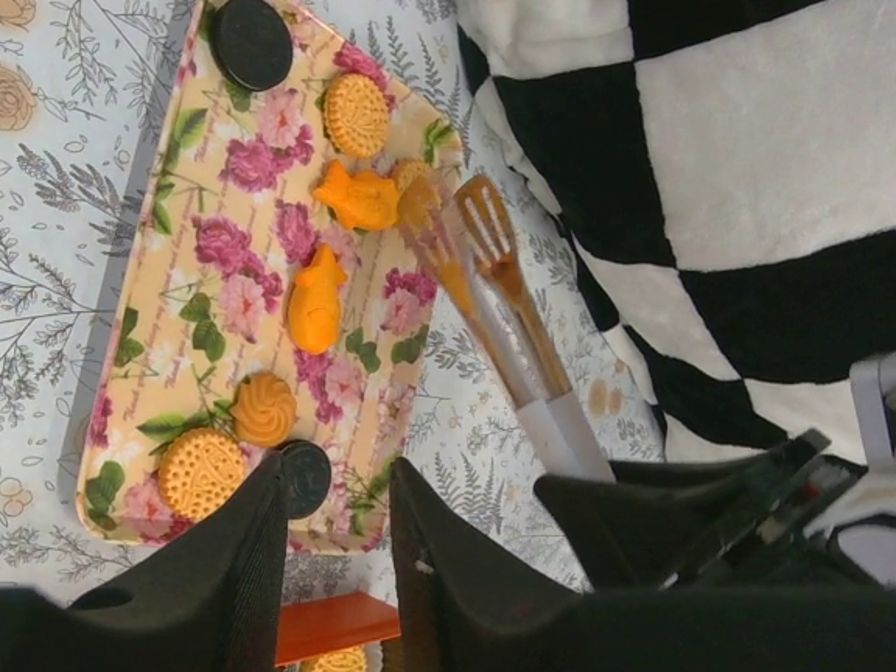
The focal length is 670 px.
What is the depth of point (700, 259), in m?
0.46
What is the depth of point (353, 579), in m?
0.45
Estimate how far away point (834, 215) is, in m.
0.41
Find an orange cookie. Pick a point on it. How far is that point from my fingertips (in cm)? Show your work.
Where the fingertips would meet: pixel (340, 465), depth ≈ 14.9 cm
Orange cookie: pixel (353, 100), depth ≈ 39.4 cm
Forward = object depth - fingertip depth = 39.4 - 14.9 = 24.5 cm
Right of the fingertips ≈ 0.4 cm
Down from the fingertips ≈ -18.5 cm
Total distance = √(forward² + right² + down²) = √(24.5² + 0.4² + (-18.5)²) = 30.7 cm
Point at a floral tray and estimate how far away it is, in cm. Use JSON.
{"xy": [234, 224], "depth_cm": 35.9}
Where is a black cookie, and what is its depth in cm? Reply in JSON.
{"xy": [248, 45], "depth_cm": 34.3}
